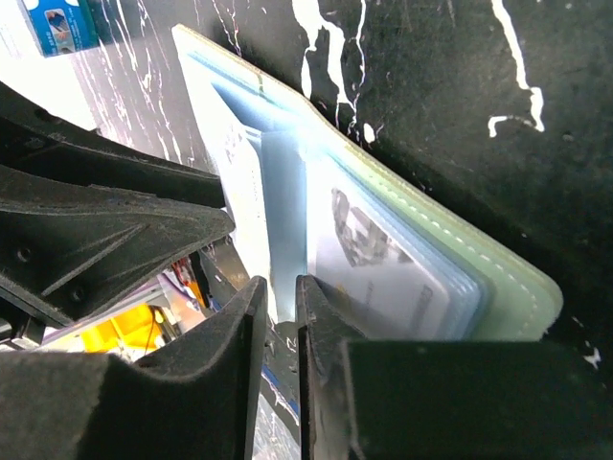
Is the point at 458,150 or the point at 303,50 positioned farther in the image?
the point at 303,50

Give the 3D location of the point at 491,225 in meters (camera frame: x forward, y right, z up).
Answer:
(0.084, 0.037, 0.001)

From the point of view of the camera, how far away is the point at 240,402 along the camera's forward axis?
0.328ft

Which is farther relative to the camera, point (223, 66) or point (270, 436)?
point (270, 436)

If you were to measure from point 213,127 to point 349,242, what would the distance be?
76mm

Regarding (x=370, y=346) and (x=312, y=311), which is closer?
(x=370, y=346)

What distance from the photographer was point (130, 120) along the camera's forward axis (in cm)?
35.9

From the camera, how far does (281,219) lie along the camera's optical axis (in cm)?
14.2

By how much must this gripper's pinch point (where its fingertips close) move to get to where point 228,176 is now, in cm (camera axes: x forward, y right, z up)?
(1.1, -2.0, 4.0)

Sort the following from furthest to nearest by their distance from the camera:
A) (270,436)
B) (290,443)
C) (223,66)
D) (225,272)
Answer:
1. (270,436)
2. (290,443)
3. (225,272)
4. (223,66)

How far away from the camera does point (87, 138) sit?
170 mm

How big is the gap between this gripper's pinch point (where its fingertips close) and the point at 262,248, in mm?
15

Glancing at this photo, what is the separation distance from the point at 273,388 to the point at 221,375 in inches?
9.91

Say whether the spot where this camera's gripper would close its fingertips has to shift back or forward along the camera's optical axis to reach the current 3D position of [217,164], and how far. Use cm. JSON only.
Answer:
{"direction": "forward", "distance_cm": 2.1}

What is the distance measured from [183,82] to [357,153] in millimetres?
136

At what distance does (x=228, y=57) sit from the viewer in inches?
5.50

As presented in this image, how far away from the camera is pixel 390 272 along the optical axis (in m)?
0.101

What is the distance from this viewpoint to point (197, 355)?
0.246 ft

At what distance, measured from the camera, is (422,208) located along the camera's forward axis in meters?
0.091

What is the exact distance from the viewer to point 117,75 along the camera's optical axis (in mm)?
328

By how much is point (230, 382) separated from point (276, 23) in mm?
96

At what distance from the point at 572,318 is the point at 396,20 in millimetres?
66

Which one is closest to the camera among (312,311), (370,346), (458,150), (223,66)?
(370,346)

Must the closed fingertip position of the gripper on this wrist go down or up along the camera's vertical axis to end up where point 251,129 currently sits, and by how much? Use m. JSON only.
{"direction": "up", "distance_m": 0.049}

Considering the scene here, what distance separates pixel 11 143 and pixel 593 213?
0.618 ft

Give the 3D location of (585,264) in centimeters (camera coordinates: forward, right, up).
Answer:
(7.1, 4.7, -0.6)

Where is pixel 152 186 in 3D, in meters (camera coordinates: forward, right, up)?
(0.184, -0.068, 0.019)
